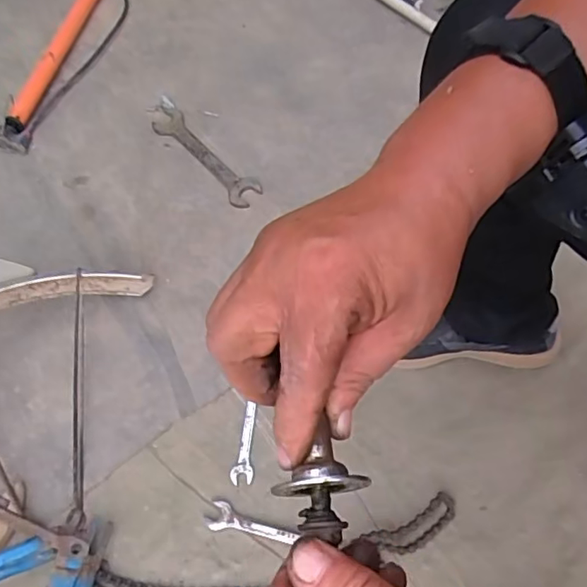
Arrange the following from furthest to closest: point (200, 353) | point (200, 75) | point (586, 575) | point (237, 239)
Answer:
1. point (200, 75)
2. point (237, 239)
3. point (200, 353)
4. point (586, 575)

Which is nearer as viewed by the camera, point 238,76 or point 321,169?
point 321,169

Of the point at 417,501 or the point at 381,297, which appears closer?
the point at 381,297

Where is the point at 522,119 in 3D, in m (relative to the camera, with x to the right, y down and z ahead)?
(0.099, -0.075, 0.243)

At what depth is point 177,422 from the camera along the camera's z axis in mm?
740

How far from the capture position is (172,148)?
1.002 metres

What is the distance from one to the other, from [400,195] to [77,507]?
49.4 cm

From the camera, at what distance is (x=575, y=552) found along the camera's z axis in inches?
25.35

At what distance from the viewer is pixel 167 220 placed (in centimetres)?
93.5

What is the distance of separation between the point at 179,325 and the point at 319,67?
64.3 cm

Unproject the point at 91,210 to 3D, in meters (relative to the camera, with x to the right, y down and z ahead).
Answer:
(-0.355, -0.146, 0.954)

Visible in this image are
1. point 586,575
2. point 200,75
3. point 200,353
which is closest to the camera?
point 586,575

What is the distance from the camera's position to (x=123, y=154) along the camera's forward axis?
99.7 cm

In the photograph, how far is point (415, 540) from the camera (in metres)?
0.649

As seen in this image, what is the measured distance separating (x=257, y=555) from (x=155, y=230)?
534 mm

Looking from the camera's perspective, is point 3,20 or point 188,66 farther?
point 3,20

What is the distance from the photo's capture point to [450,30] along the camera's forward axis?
0.381 m

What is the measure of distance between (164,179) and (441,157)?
0.795 meters

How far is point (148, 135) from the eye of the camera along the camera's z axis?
3.345 ft

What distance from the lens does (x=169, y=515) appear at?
0.683 meters

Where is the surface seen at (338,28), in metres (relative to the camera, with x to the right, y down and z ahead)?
(0.093, -0.561, 1.172)

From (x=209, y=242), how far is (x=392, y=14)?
24.79 inches

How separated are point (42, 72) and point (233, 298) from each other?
1087 millimetres
